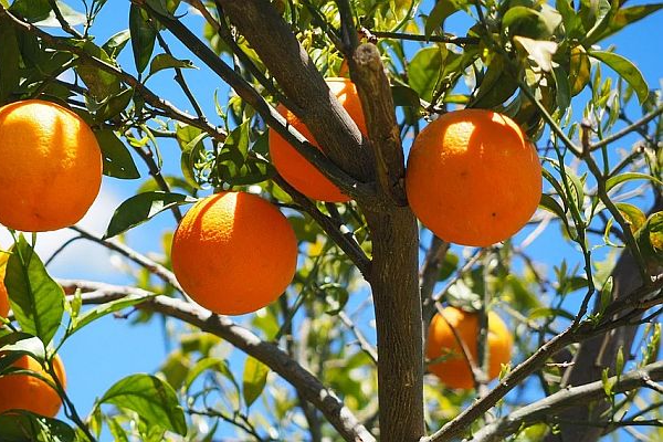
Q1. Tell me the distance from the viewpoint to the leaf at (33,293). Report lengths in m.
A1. 1.026 metres

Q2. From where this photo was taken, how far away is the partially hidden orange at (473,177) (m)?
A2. 0.856 metres

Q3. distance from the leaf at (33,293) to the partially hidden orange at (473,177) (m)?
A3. 0.307 metres

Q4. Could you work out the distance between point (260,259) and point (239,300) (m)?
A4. 0.027 metres

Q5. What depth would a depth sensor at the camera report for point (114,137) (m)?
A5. 0.983 metres

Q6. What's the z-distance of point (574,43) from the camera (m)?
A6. 0.874 metres

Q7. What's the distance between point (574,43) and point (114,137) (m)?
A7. 0.277 metres

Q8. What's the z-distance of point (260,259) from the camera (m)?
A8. 0.951 metres

